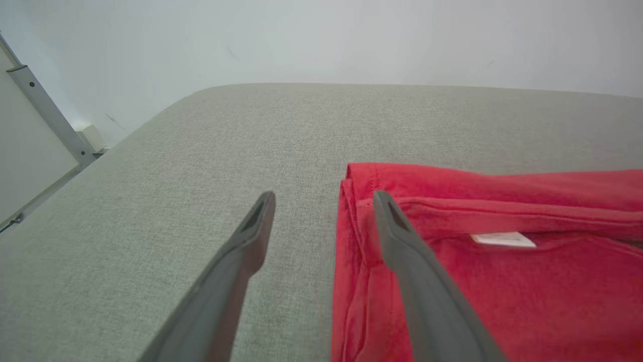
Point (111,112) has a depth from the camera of 708mm.
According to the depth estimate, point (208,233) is 179mm from the camera.
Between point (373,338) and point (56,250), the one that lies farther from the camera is point (56,250).
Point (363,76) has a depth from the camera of 566mm.
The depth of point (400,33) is 505mm.
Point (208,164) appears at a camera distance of 238mm.
